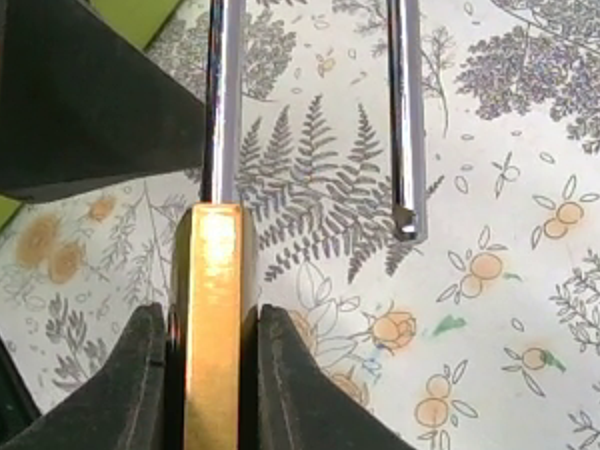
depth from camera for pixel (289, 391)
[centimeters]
Pixel (289, 391) sits about 10.1cm away.
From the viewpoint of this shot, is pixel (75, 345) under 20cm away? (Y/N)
N
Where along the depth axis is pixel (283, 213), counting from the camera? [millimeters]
387mm, roughly.
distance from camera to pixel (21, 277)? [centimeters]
About 48.1cm from the camera.
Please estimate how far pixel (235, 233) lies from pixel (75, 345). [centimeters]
Estimated: 32.5cm.
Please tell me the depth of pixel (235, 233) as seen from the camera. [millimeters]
Close to 126mm.
